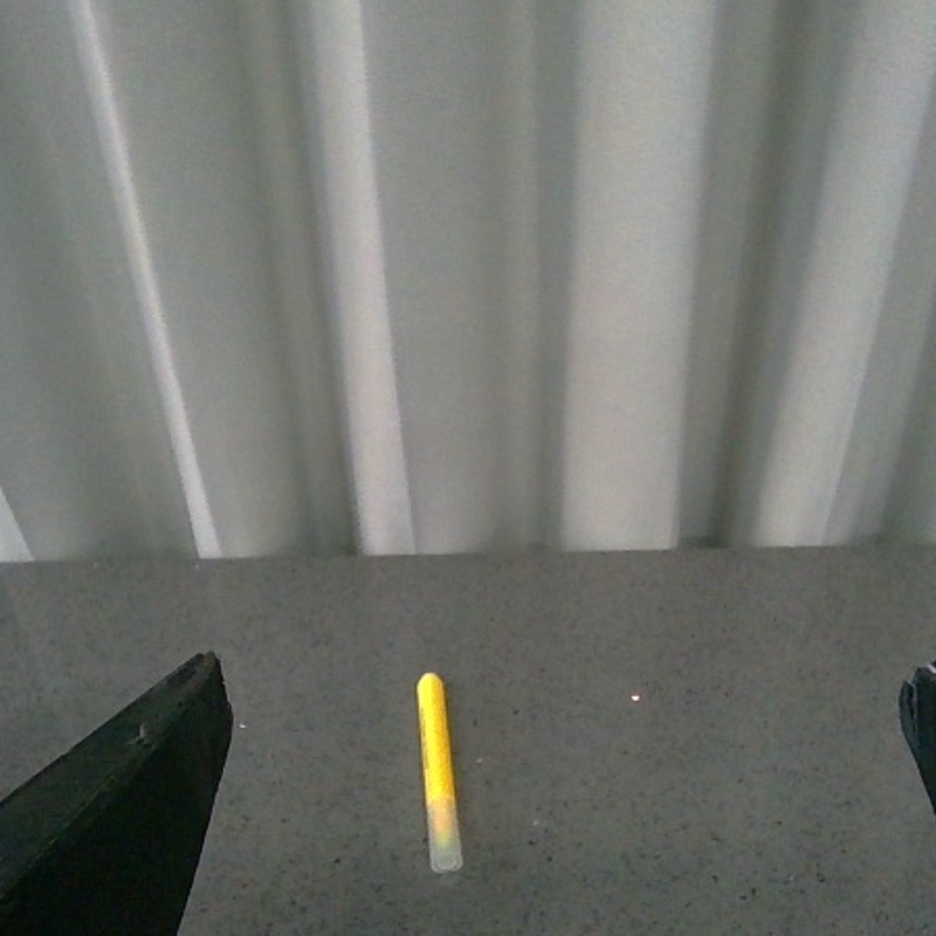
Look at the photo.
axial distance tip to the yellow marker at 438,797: 22 centimeters
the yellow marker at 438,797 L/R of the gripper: Left
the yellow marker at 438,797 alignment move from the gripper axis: Left: 3 centimeters; down: 29 centimeters
